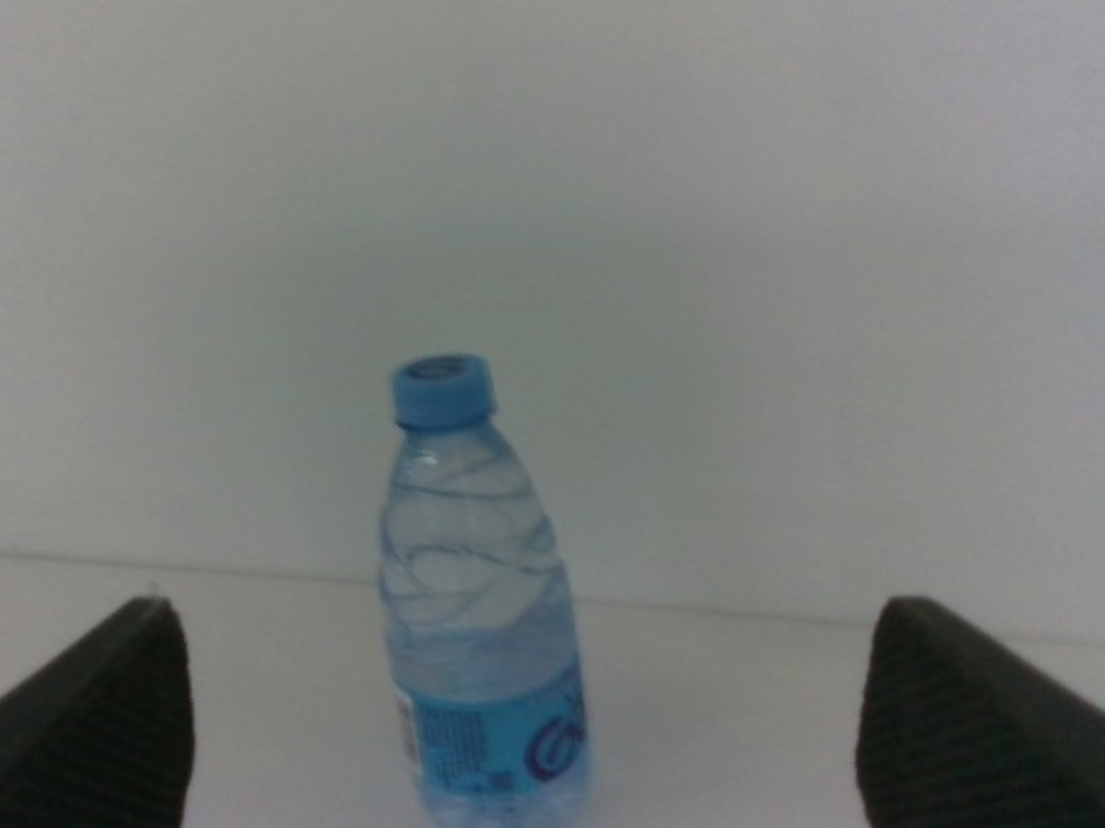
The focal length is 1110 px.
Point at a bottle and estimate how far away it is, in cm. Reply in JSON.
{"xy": [482, 608], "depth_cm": 35.7}
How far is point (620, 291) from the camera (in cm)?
46.4
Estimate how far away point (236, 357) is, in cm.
54.6
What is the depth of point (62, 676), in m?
0.097
